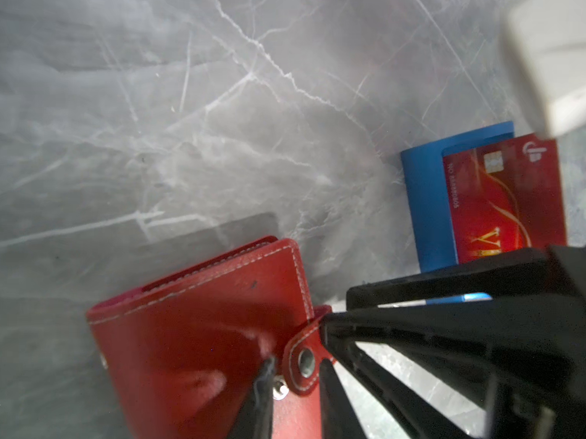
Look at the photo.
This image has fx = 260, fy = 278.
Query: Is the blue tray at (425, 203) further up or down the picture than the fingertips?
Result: Up
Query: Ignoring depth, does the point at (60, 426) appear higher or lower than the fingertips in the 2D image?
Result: Lower
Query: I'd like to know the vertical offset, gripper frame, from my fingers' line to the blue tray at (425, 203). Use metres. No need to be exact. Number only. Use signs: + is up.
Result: 0.03
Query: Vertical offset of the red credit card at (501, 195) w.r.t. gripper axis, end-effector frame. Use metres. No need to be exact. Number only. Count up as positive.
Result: 0.03
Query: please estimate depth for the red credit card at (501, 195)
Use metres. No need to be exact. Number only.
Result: 0.15
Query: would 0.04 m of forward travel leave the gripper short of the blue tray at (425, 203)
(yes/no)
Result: Yes
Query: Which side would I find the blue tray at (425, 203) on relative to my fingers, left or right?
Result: right
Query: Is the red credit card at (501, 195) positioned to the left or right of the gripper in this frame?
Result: right
